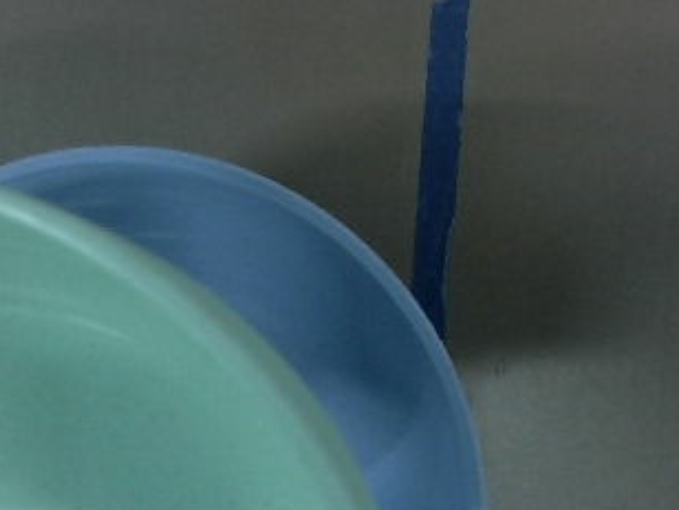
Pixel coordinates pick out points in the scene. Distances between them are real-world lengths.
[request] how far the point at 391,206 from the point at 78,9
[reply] Close to 0.099m.
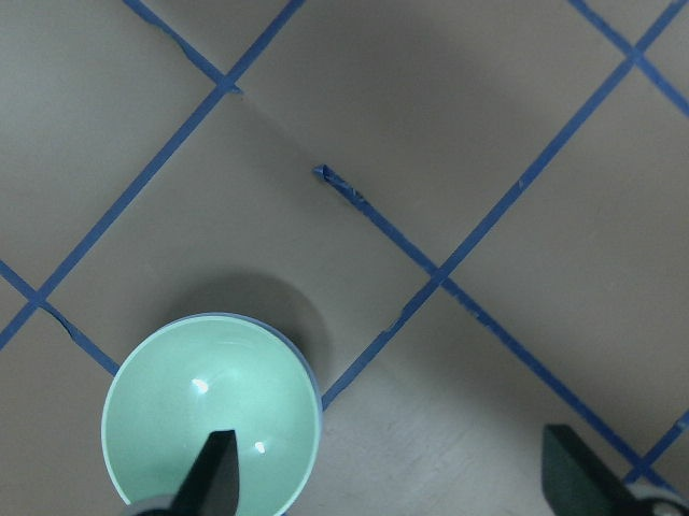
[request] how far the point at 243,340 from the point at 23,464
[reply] Close to 0.236m.
